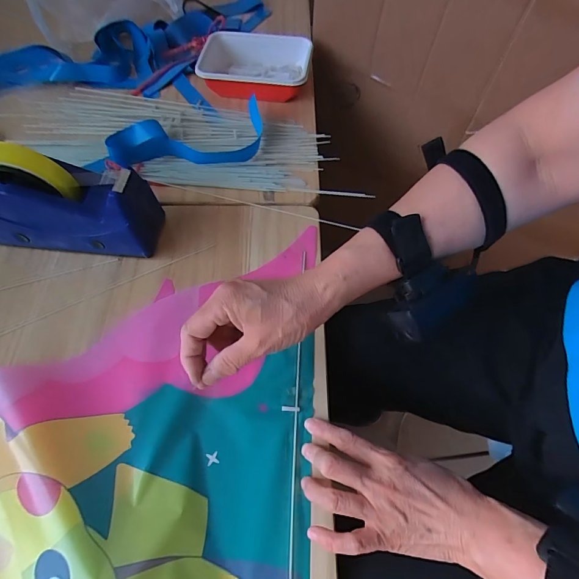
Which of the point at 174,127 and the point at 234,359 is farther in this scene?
the point at 174,127

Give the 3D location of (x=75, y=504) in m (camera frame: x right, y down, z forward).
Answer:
(-0.180, 0.181, 0.308)

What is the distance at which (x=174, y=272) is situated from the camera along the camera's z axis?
0.433 meters

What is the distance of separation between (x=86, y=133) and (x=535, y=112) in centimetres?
56.8

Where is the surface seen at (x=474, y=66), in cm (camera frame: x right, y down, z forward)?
(25.4, -30.6, 50.3)

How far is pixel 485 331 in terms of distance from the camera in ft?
1.195

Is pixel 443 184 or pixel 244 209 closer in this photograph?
pixel 443 184

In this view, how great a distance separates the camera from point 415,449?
2.113 feet

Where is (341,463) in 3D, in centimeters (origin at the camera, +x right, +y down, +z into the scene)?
(4.2, 14.1, 29.5)

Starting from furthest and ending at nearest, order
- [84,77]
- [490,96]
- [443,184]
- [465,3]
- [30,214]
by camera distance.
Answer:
[84,77] → [490,96] → [465,3] → [30,214] → [443,184]

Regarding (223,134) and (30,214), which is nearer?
(30,214)

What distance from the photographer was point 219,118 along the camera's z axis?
21.60 inches

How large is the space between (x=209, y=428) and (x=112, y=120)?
1.568 feet

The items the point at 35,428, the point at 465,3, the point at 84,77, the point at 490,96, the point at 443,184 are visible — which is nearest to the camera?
the point at 443,184

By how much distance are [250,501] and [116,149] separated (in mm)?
460

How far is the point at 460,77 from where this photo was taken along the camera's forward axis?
0.513 meters

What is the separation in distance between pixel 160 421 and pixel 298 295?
19.6 centimetres

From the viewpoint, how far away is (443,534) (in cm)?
27.8

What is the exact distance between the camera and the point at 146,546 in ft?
0.966

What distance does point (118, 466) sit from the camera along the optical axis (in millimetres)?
331

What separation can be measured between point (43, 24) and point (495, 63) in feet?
2.290

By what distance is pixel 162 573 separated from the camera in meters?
0.288

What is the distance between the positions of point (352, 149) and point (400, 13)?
21.1 cm
